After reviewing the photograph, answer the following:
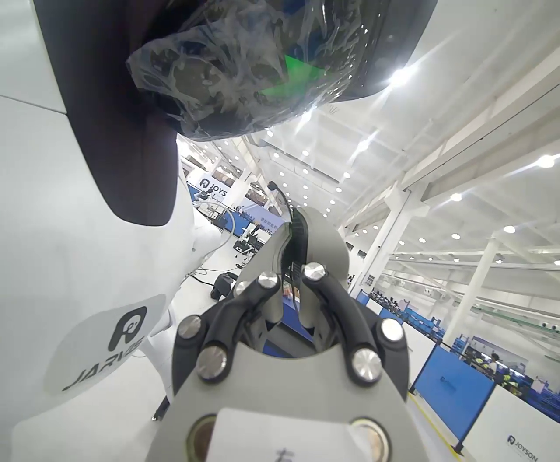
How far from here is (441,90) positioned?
318.3 cm

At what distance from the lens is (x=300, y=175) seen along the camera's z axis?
7.45 m

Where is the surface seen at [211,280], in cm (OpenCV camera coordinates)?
(-117.1, 102.5, 334.7)

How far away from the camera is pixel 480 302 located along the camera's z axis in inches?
194.38

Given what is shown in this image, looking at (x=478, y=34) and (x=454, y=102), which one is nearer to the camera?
(x=478, y=34)

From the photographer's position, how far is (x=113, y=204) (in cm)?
14.2

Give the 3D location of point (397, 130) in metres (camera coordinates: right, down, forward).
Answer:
(2.350, -1.797, 4.197)

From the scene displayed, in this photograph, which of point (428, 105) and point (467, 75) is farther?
point (428, 105)

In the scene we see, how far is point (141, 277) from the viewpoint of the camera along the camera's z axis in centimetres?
17.0

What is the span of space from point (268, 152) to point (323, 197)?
2641 mm

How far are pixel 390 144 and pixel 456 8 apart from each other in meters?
2.58

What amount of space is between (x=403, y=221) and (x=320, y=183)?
117.73 inches

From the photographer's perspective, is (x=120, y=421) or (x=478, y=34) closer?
(x=120, y=421)

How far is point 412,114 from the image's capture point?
3.76 m

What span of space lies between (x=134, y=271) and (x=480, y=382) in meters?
4.34

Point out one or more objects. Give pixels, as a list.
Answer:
- thin black zip tie (272, 186)

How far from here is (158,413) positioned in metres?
0.99

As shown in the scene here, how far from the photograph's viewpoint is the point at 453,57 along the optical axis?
8.924 feet
